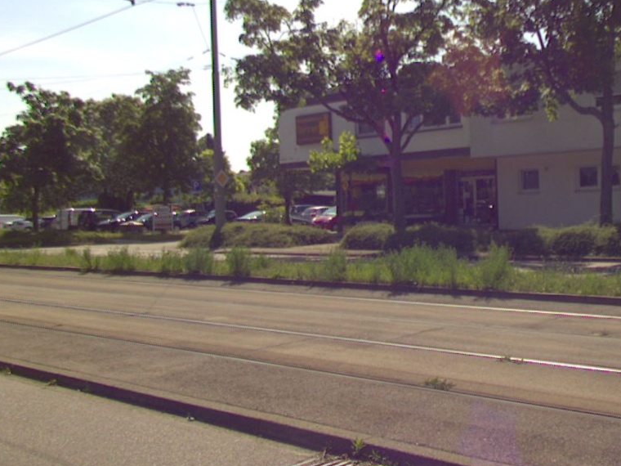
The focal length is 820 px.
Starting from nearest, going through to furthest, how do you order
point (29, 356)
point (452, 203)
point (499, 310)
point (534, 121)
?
point (29, 356)
point (499, 310)
point (534, 121)
point (452, 203)

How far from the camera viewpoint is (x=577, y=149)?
29.8m

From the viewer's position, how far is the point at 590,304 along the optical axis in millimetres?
11080

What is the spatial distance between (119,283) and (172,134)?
105ft

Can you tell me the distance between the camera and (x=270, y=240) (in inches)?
1243

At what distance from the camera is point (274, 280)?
52.9 feet

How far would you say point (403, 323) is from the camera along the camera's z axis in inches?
405

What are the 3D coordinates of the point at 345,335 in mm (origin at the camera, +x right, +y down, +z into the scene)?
(428, 1175, 9651)

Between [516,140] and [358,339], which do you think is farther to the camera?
[516,140]

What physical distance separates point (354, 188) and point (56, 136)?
53.5 ft

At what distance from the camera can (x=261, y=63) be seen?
89.4 ft

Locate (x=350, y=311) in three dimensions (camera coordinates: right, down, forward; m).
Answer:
(0.62, 1.11, 11.92)

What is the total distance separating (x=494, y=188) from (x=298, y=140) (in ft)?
35.2

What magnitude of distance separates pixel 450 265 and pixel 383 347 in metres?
5.12

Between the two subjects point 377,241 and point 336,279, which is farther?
point 377,241

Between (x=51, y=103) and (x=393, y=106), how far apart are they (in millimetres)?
29921

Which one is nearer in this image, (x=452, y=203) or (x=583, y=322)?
(x=583, y=322)

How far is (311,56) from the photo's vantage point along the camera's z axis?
86.9 ft

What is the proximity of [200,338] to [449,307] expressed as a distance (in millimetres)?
3809

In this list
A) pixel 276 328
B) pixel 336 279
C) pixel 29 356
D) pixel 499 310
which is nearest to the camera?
pixel 29 356

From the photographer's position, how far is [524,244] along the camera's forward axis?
23109 mm

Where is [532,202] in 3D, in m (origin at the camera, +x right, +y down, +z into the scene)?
(9.36, -1.27, 33.54)

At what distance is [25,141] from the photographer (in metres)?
49.3
